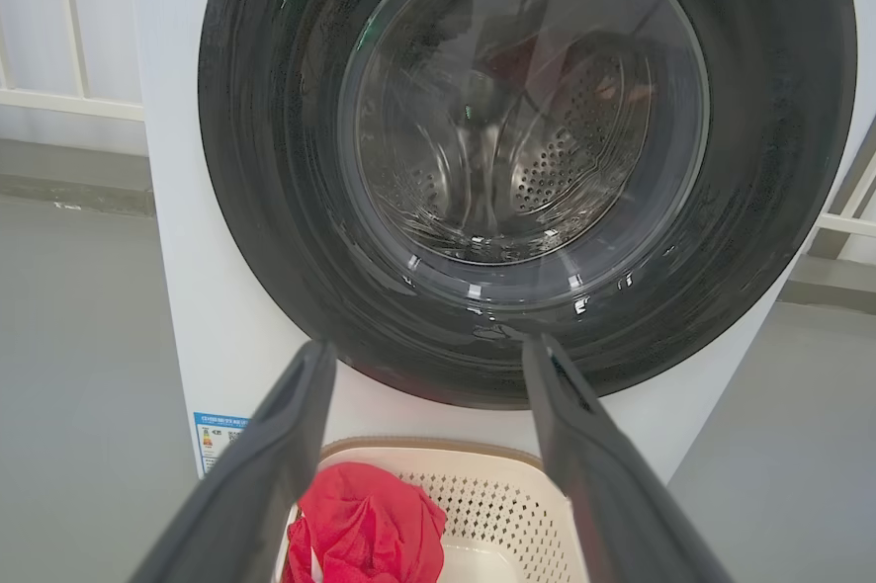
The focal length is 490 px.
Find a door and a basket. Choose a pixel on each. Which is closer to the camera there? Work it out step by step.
Door: pixel (278, 168), depth ~ 35.8 cm
Basket: pixel (505, 524), depth ~ 54.3 cm
Compare the depths: 35.8 < 54.3
Answer: door
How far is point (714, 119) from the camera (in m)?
0.35
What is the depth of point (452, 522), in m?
0.55
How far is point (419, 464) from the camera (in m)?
0.52
